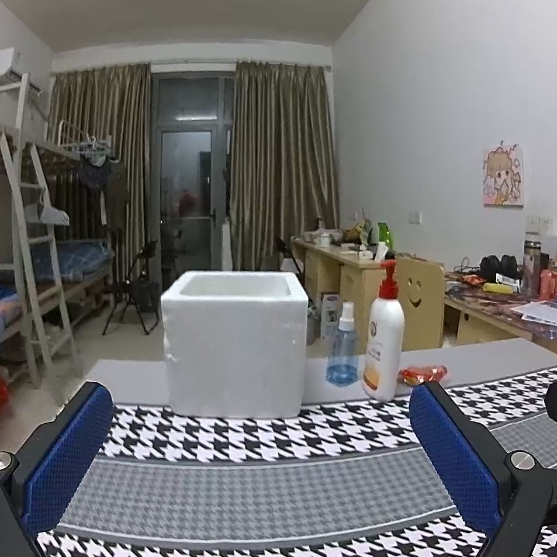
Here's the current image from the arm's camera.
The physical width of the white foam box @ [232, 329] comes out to 17 centimeters.
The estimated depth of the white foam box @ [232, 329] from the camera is 42 centimeters.
